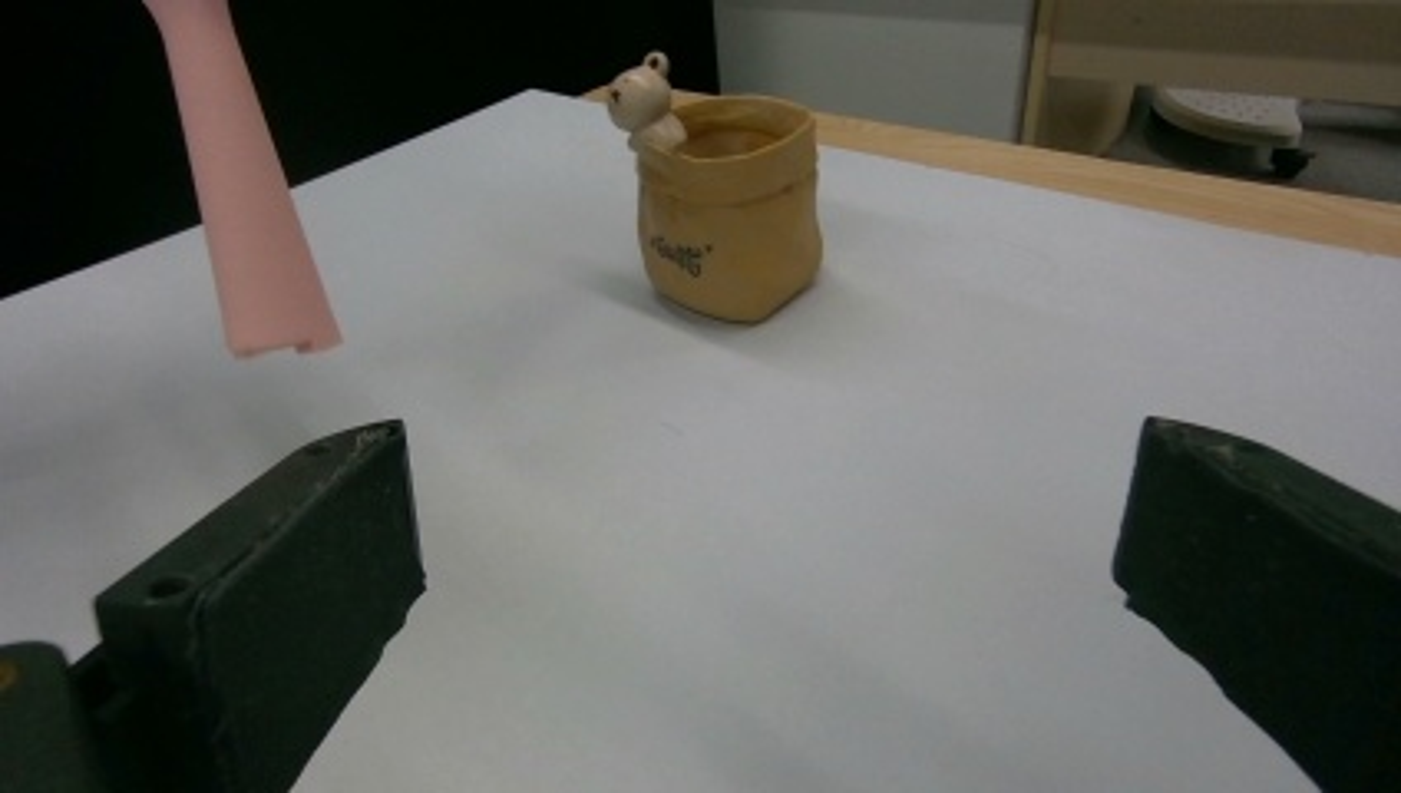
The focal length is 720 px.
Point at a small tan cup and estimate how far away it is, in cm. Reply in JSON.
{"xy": [728, 196], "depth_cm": 27.9}
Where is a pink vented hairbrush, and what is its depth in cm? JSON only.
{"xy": [275, 305], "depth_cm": 20.4}
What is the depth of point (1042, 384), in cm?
26.3
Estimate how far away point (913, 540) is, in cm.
21.9
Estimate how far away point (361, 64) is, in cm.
99.2
